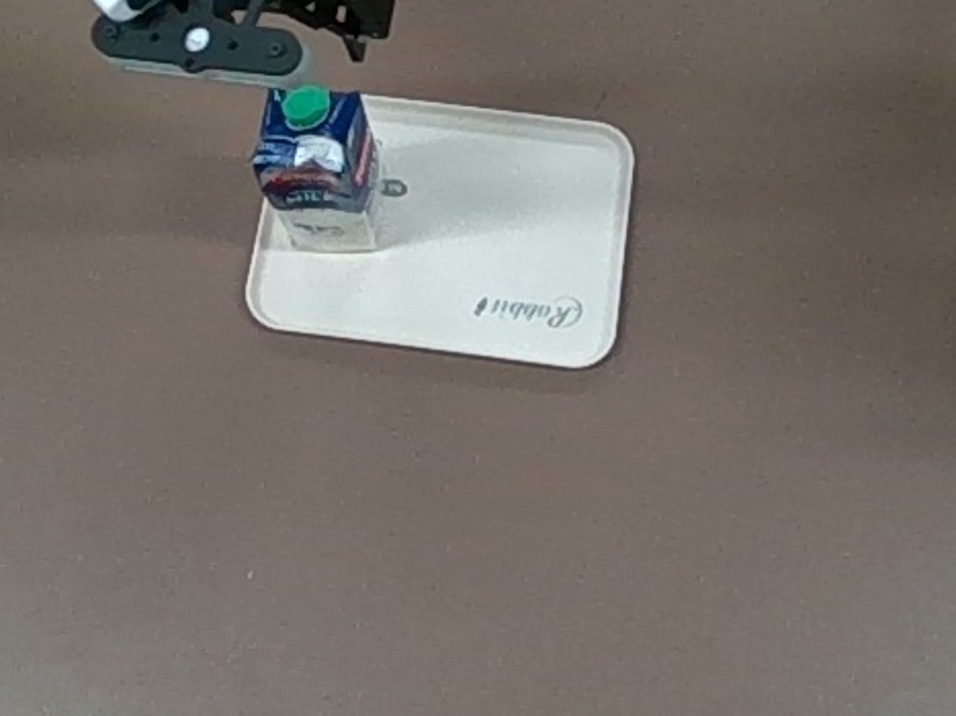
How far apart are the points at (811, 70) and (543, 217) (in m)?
0.28
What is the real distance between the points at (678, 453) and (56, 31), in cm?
66.0
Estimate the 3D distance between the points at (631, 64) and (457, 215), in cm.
21.1
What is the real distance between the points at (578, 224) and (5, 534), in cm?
52.5
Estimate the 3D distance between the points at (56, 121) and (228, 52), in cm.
52.2
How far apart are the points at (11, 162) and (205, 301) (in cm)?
22.1
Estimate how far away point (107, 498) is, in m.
1.07
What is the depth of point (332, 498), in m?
1.06
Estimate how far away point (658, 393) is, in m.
1.09
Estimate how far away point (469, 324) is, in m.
1.11
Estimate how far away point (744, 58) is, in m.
1.19
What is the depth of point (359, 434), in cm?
108.2
